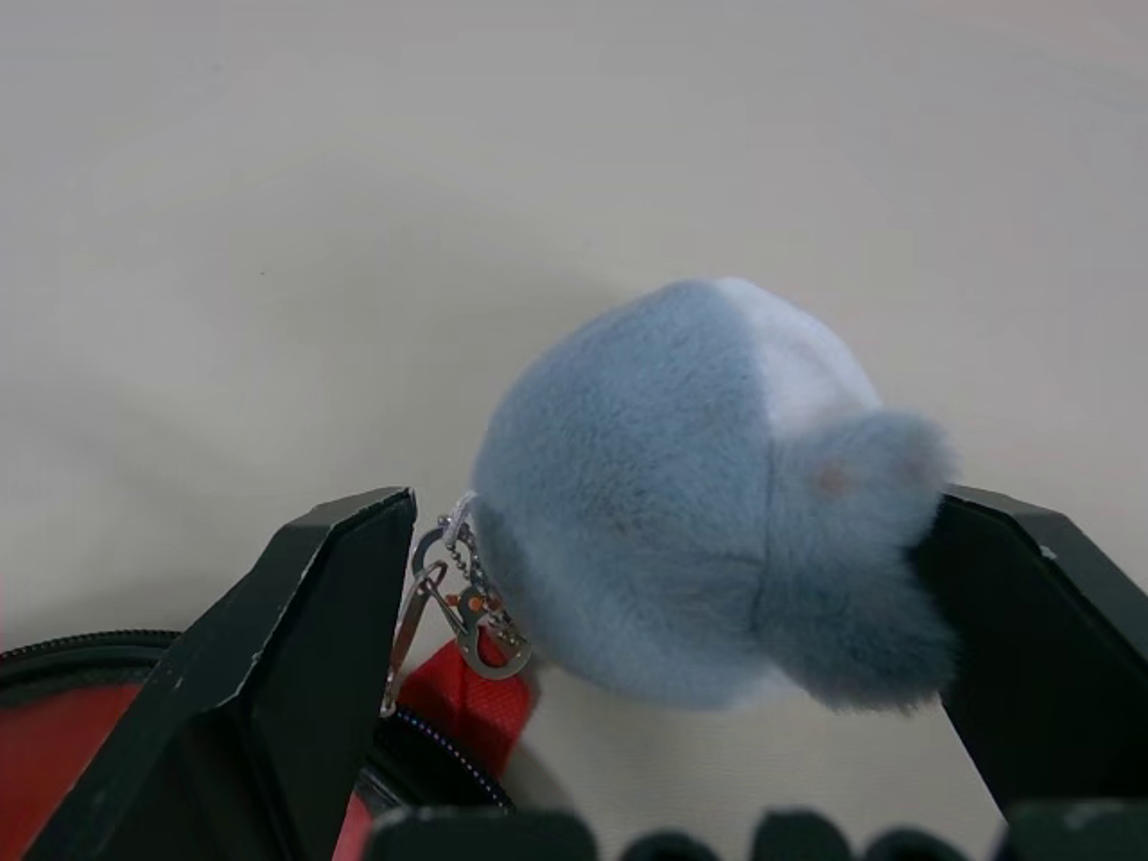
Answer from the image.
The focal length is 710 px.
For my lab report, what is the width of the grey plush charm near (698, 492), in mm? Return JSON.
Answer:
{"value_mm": 62}
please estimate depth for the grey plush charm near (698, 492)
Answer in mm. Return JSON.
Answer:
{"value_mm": 87}
